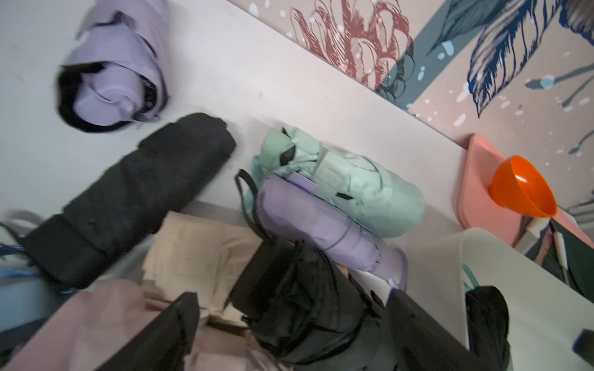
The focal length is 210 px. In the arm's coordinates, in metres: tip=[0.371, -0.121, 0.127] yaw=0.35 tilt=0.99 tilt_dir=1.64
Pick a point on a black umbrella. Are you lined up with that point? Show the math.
Black umbrella: at (299, 317)
Going straight down, the gripper lands at: (269, 297)
Offset right in the image ≈ 0.018 m
Offset up in the image ≈ -0.011 m
Image right, in the arm's axes = (cos(yaw), sin(yaw)) = (cos(0.35), sin(0.35)) = (0.939, 0.343)
Image up, in the arm's axes = (-sin(yaw), cos(yaw)) = (-0.343, 0.939)
Move = offset right × image right + offset up × image up = 0.018 × (0.939, 0.343) + (-0.011) × (-0.343, 0.939) = (0.021, -0.004) m
Goal = tip + move = (0.371, -0.121) + (0.021, -0.004) = (0.392, -0.125) m
Length of the move = √(0.021² + (-0.004)²) = 0.021 m
Lined up (within 0.02 m)? 0.021 ≥ 0.02, so no
